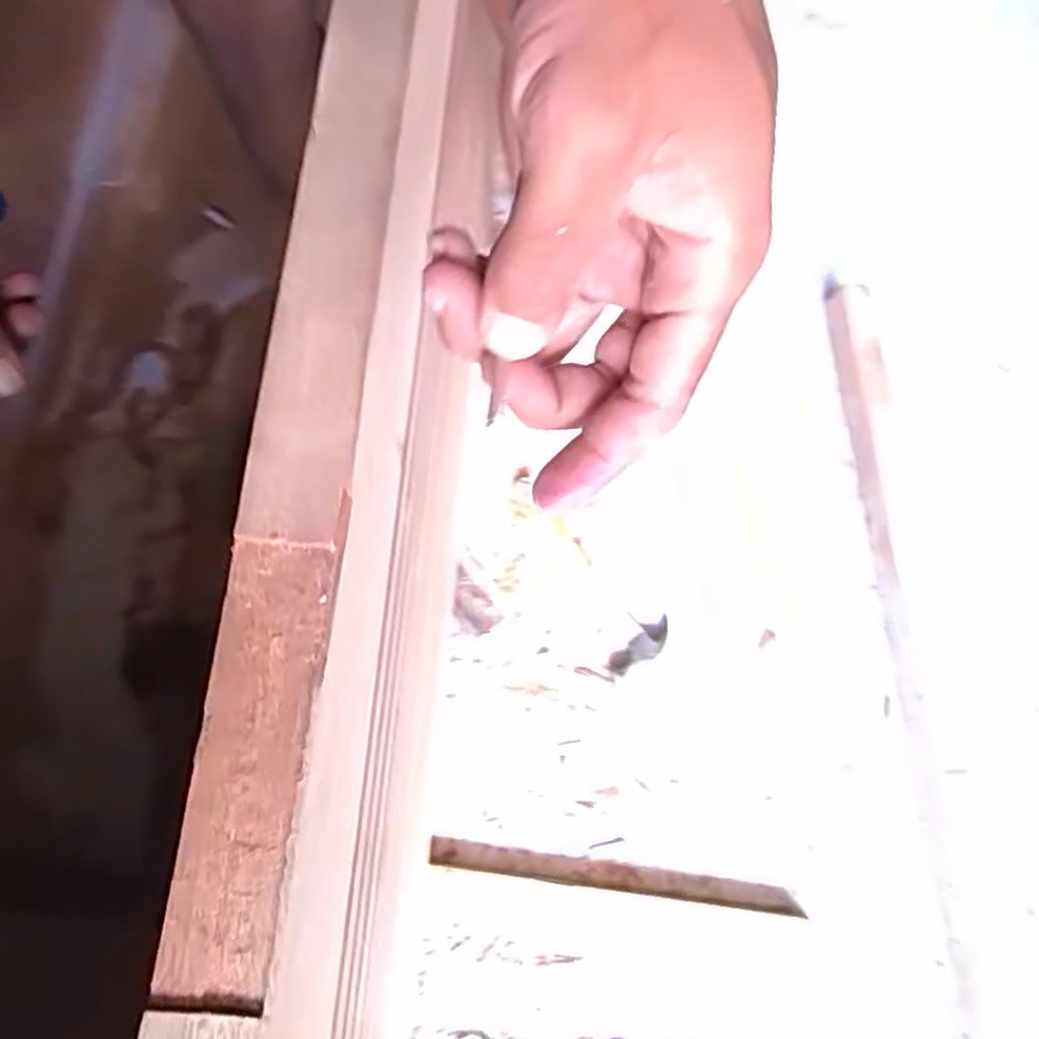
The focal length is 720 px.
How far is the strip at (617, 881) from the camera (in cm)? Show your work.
Endpoints: (430, 850), (798, 902)
Actual span ≈ 38.9 cm
Apparent span = √((798 - 430)² + (902 - 850)²) = 372 px
Depth = focal length · actual span / apparent span = 720 · 38.9 / 372 = 75.3 cm
